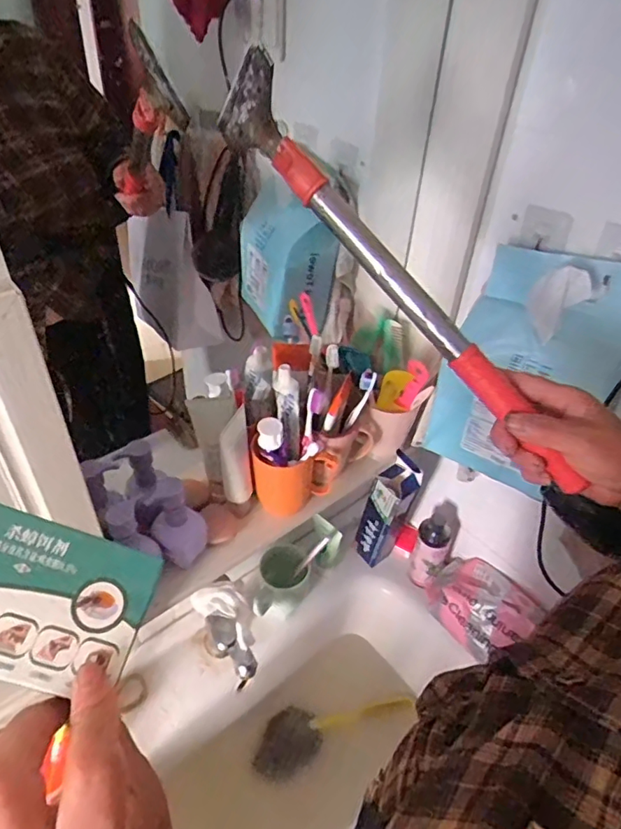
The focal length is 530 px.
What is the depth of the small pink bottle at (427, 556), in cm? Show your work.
Endpoints: (438, 517), (421, 588)
Physical span ≈ 12.0 cm
Span in the image = √((438 − 421)² + (588 − 517)²) = 73 px
Depth = focal length × physical span ÷ span in the image = 530 × 12.0 ÷ 73 = 87.1 cm
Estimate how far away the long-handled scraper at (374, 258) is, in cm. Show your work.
Endpoints: (242, 63), (566, 494)
Physical span ≈ 39.8 cm
Span in the image = √((566 − 242)² + (494 − 63)²) = 539 px
Depth = focal length × physical span ÷ span in the image = 530 × 39.8 ÷ 539 = 39.1 cm
